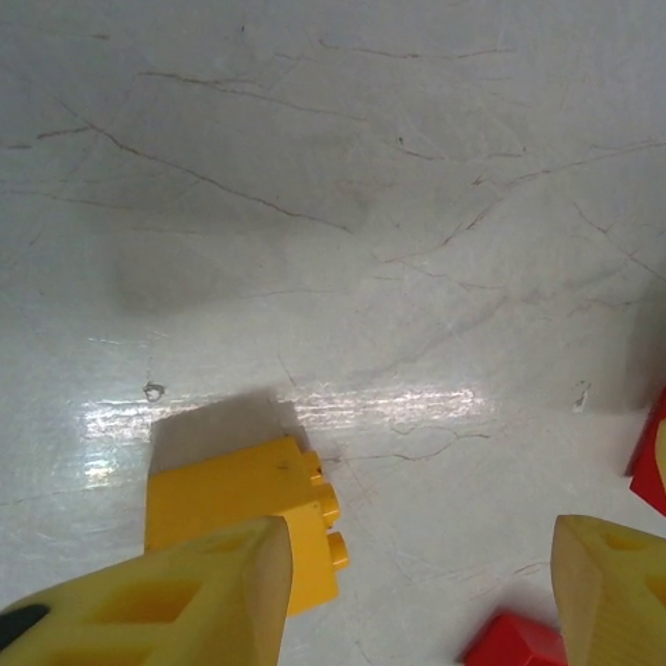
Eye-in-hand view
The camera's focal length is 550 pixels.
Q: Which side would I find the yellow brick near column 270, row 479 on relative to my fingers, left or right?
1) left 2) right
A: 1
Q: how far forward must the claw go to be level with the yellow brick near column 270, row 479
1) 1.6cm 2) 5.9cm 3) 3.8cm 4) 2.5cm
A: 3
